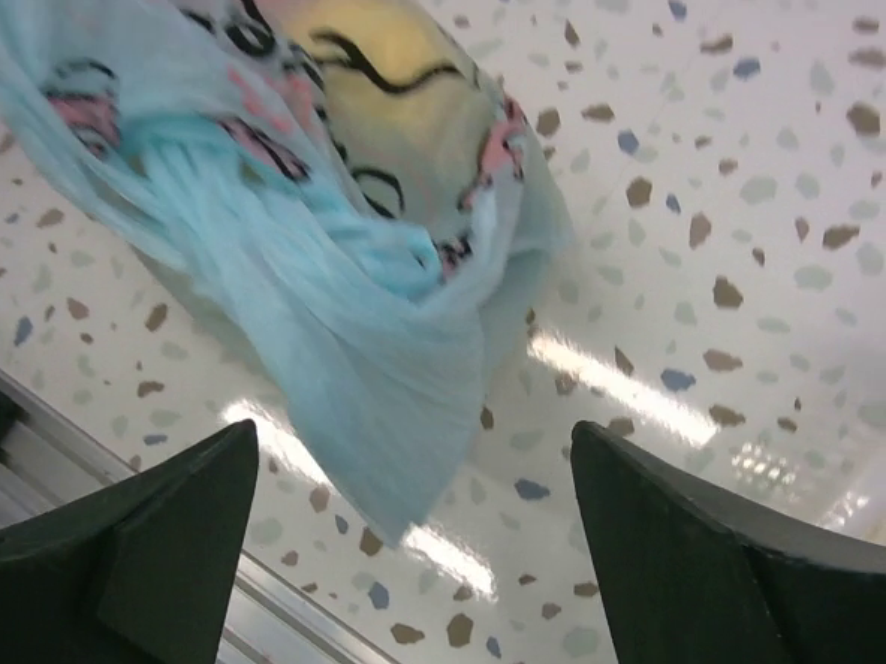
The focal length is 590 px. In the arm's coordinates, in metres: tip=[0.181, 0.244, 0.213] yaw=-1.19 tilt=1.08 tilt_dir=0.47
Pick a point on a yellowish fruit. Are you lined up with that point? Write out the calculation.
Yellowish fruit: pixel (379, 48)
Where the gripper would land if lowered straight down: (478, 461)
Gap right in the picture ≈ -0.025 m
Gap up in the picture ≈ 0.162 m
Picture right, in the arm's axes = (cos(yaw), sin(yaw)) = (cos(-1.19), sin(-1.19)) = (0.372, -0.928)
Picture up, in the arm's axes = (-sin(yaw), cos(yaw)) = (0.928, 0.372)
Move = gap right * picture right + gap up * picture up = -0.025 * (0.372, -0.928) + 0.162 * (0.928, 0.372) = (0.141, 0.083) m
Target = tip + move = (0.181, 0.244) + (0.141, 0.083) = (0.322, 0.327) m
Distance to move = sqrt(0.141^2 + 0.083^2) = 0.164 m
Lined up (within 0.02 m)? 0.164 >= 0.02, so no
